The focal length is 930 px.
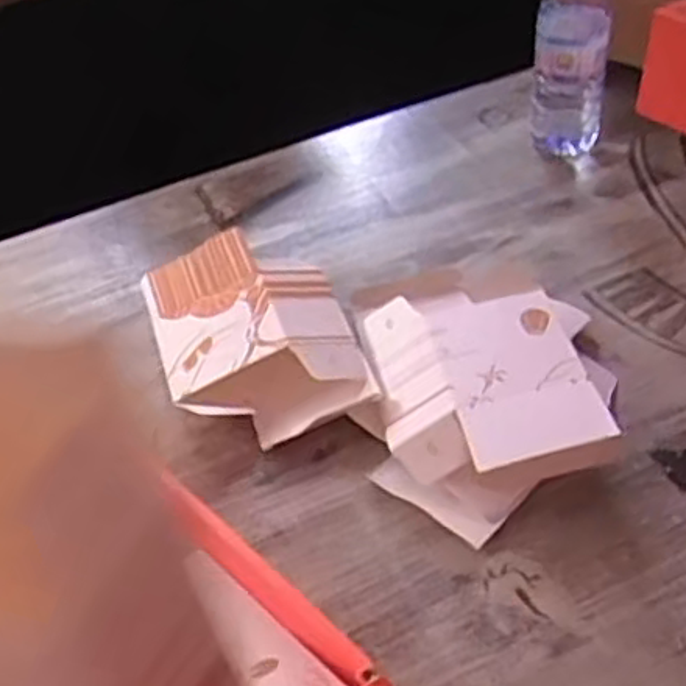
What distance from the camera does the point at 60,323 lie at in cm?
71.8

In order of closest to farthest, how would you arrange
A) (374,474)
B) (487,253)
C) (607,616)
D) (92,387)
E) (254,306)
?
(92,387) → (607,616) → (374,474) → (254,306) → (487,253)

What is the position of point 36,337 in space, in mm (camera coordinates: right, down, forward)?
(-233, -4, 717)

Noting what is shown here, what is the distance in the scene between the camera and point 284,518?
1.862 ft

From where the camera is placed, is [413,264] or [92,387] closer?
[92,387]

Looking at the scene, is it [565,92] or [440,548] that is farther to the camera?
[565,92]

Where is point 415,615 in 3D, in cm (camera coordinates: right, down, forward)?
(4.0, 15.0, 51.6)

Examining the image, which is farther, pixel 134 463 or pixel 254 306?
pixel 254 306

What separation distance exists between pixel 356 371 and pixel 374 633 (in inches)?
6.73

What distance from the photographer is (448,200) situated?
760mm

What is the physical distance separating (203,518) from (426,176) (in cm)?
40.0

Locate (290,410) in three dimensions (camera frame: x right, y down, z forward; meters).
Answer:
(-0.034, 0.044, 0.603)

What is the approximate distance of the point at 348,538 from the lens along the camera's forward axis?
1.812 feet

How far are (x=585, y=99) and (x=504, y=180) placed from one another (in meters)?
0.094

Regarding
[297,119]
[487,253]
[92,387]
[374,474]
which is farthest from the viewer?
[297,119]

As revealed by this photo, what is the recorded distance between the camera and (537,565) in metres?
0.525

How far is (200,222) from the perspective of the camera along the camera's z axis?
0.783m

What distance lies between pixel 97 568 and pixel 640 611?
358mm

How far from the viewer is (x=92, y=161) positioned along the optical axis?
140.1 centimetres

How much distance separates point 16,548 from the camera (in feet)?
0.746

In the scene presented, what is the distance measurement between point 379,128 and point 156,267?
254mm

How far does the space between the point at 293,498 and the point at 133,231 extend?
312mm

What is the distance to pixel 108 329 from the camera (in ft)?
2.315
